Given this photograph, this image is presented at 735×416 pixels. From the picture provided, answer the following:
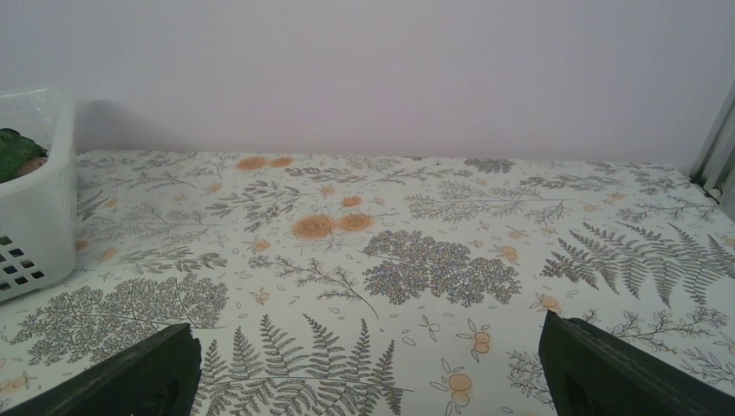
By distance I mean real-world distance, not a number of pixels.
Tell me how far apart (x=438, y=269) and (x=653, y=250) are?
17.9cm

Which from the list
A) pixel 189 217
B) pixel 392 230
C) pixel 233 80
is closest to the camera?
pixel 392 230

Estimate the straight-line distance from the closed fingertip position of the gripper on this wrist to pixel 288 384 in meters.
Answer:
0.156

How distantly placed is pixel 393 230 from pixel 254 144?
0.900 feet

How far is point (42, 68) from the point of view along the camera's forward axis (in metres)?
0.512

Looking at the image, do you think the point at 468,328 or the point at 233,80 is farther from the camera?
the point at 233,80

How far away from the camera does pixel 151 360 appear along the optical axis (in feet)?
0.254

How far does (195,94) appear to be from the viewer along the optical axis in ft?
1.614

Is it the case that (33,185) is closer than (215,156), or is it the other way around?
(33,185)

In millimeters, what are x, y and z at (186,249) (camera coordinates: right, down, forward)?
(-169, 35, 343)

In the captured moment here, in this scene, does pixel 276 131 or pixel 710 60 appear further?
pixel 276 131

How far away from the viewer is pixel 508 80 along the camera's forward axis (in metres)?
0.411

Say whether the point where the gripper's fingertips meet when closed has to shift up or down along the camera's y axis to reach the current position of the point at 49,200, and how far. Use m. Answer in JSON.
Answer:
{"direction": "up", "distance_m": 0.042}

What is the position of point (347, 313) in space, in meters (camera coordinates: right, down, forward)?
(-0.015, 0.073, 0.268)

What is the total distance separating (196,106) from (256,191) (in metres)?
0.176

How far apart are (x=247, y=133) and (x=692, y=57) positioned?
513 millimetres

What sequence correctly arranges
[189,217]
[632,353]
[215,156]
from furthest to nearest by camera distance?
[215,156]
[189,217]
[632,353]

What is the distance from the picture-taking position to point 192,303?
0.285 metres

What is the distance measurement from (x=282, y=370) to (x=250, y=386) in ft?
0.066

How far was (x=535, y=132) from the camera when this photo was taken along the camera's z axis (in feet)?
1.441

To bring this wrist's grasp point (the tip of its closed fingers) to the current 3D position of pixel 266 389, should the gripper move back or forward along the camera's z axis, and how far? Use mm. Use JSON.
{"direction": "forward", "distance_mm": 127}

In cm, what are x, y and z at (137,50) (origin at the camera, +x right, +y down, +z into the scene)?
(-29.6, -20.5, 47.1)

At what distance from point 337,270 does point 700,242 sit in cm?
30.2

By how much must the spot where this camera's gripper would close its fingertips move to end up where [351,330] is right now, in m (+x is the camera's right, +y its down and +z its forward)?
(-0.014, 0.048, 0.160)

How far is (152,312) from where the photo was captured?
28.0 cm

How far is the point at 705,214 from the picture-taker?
0.336 m

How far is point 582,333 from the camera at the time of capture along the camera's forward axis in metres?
0.082
